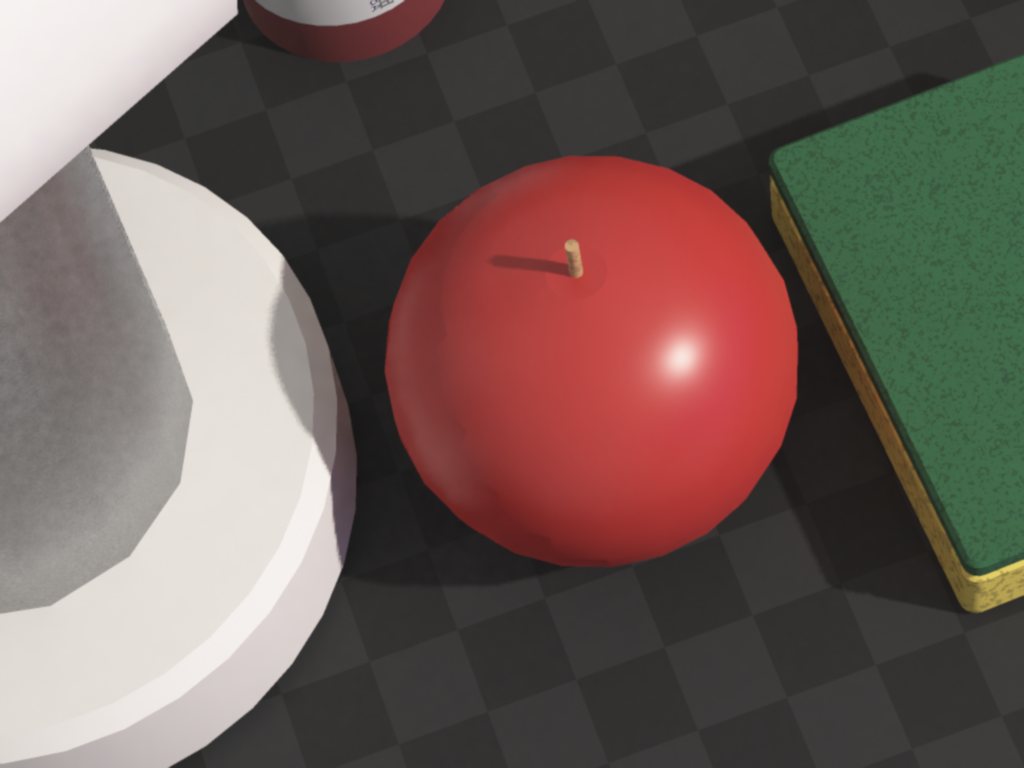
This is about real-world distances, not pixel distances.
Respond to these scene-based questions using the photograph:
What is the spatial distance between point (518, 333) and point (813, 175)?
9.1 cm

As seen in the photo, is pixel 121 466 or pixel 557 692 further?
pixel 557 692

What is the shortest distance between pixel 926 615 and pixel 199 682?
14.3 cm

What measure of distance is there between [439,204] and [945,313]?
0.116 metres

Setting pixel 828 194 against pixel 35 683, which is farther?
pixel 828 194

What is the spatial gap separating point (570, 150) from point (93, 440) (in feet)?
0.498

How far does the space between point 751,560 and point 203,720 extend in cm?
11.3

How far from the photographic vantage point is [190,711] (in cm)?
62.3

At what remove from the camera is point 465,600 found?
2.139 feet

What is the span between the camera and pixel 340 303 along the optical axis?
684mm

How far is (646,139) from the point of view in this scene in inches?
27.34

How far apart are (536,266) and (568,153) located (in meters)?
0.099

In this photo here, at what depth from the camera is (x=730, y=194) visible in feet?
2.252

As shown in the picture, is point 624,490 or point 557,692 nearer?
point 624,490

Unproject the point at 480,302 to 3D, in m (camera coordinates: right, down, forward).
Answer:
(-0.006, -0.015, 0.601)

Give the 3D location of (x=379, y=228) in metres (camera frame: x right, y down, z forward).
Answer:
(-0.028, -0.033, 0.691)

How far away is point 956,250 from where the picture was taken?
2.121 feet

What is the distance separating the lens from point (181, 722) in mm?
625

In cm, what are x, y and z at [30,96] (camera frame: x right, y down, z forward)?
(-7.1, -4.2, 47.9)

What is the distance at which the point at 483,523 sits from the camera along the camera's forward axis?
2.029ft

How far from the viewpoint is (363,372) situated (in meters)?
0.677
